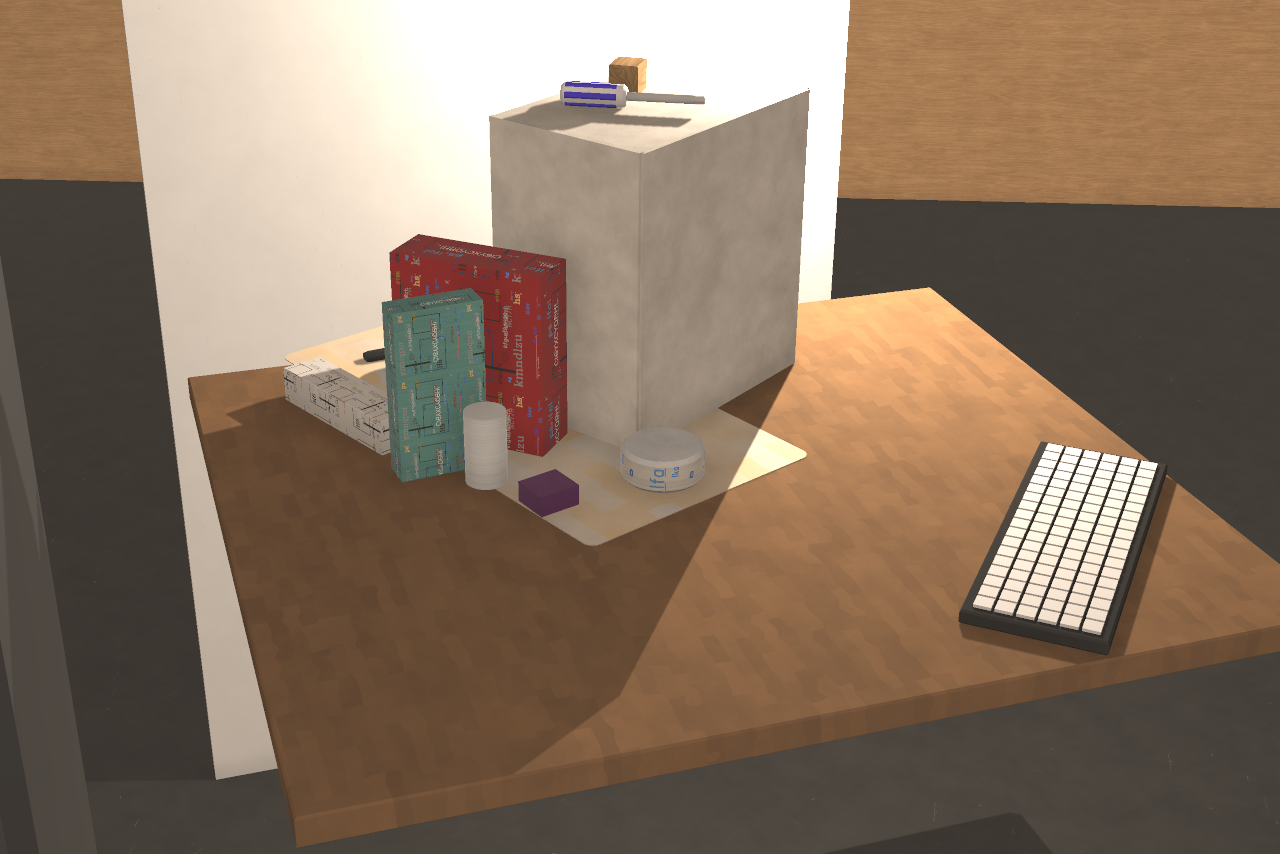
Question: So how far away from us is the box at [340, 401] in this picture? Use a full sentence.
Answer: The camera is separated from the box at [340, 401] by 1.84 m.

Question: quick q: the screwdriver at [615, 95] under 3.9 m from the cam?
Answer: yes

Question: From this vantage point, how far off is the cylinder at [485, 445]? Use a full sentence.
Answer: The cylinder at [485, 445] is at a depth of 1.73 m.

